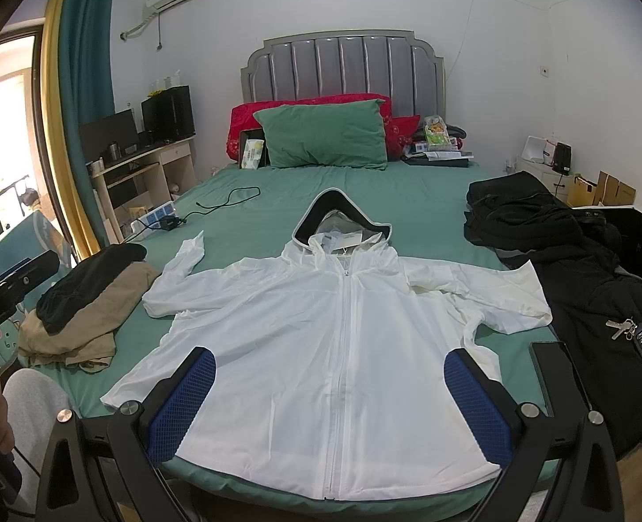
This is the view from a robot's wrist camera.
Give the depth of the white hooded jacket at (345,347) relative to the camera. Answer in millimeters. approx. 348 millimeters
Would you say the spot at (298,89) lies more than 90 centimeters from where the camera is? yes
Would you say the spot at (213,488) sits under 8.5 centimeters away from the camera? no
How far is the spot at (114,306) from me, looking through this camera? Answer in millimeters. approx. 426 millimeters
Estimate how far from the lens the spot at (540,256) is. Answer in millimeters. approx. 405 millimeters
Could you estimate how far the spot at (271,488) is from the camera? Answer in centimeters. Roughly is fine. approx. 20 centimeters
